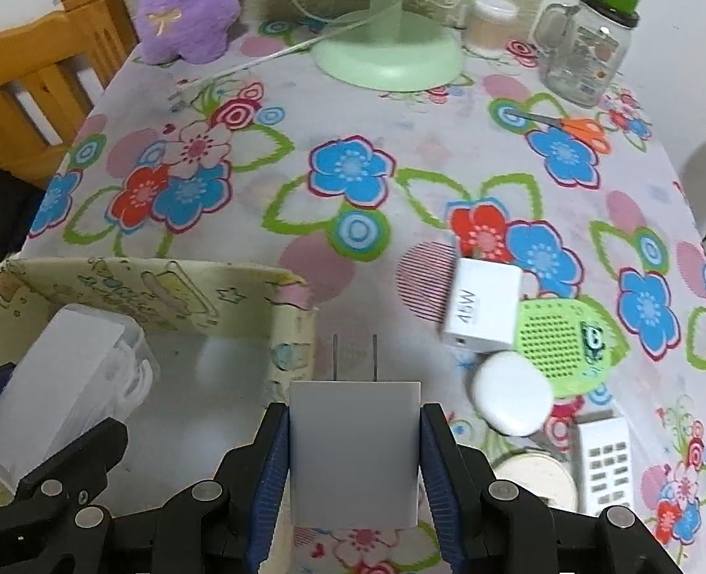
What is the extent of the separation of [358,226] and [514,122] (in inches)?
8.37

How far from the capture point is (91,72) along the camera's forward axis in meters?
0.485

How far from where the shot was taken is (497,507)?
0.223ft

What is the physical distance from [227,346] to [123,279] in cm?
8.8

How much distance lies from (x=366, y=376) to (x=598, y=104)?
1.451ft

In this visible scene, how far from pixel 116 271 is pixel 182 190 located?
161mm

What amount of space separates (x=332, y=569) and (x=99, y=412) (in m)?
0.171

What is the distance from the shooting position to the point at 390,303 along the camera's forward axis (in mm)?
276

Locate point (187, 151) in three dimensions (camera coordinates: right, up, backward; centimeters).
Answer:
(-15.5, 13.0, -33.9)

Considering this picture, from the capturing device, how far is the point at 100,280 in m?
0.186

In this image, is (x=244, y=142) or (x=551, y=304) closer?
(x=551, y=304)

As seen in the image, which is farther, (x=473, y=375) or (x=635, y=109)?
(x=635, y=109)

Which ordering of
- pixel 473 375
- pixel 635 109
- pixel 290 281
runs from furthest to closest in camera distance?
pixel 635 109 → pixel 473 375 → pixel 290 281

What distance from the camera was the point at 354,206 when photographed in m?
0.311

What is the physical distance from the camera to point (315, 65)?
39.7 cm

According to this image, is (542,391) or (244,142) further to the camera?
(244,142)

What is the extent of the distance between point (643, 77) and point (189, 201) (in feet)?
2.233

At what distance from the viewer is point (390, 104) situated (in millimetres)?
365

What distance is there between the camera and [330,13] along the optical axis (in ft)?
1.463

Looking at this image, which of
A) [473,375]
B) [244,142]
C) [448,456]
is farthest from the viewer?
[244,142]

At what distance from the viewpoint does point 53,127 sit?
1.778ft

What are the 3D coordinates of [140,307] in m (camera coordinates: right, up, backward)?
(-0.125, -0.011, -0.212)

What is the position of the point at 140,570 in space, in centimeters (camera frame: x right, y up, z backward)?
(-4.5, -5.9, -5.9)
